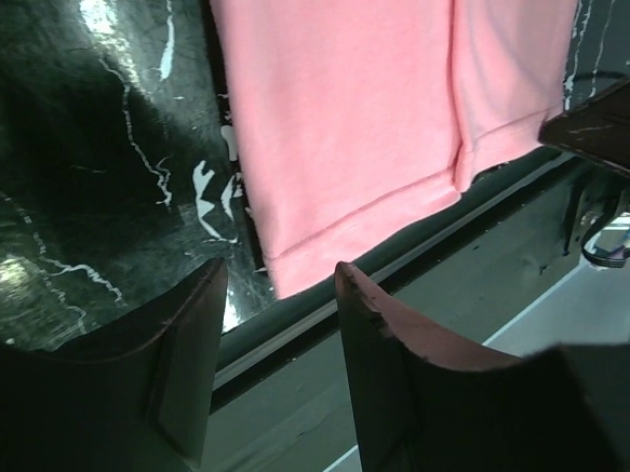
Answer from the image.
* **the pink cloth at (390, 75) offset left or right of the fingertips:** Right 1.8in.
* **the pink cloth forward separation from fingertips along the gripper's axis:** 3.2in.
